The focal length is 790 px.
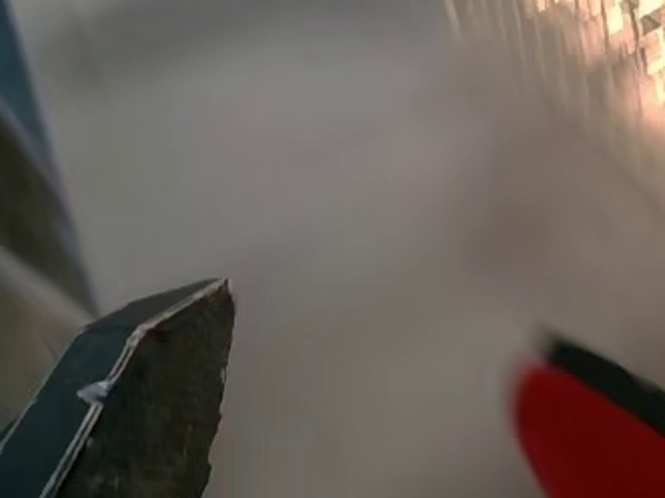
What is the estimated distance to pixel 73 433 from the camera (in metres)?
0.068

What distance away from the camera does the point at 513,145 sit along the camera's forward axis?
0.288m

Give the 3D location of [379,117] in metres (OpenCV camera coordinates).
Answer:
(0.019, -0.054, 0.320)

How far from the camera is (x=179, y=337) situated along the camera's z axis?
89 mm

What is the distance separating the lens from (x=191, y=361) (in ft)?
0.302

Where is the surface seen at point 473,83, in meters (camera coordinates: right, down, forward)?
(0.056, -0.066, 0.307)

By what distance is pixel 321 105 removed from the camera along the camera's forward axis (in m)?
0.336

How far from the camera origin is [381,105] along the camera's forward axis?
32.4 cm

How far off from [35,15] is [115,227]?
6.98 inches

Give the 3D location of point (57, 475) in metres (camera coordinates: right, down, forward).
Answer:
(-0.021, 0.018, 0.065)

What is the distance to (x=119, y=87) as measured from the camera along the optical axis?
39.4cm

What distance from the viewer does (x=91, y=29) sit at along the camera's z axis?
0.428 m

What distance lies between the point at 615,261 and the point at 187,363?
193 millimetres

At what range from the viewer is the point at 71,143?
387mm
